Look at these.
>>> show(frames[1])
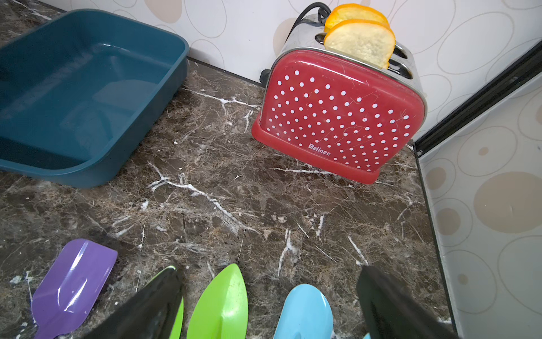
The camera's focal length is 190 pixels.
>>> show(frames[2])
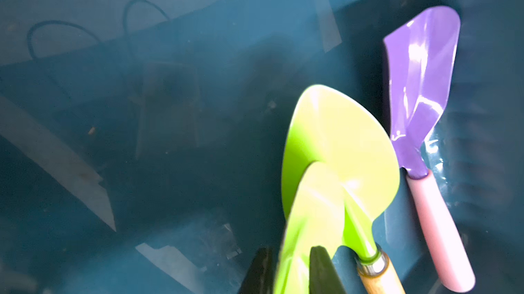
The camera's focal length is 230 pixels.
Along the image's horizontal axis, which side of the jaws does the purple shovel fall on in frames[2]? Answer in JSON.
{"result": "right"}
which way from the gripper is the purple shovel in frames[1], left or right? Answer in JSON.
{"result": "left"}
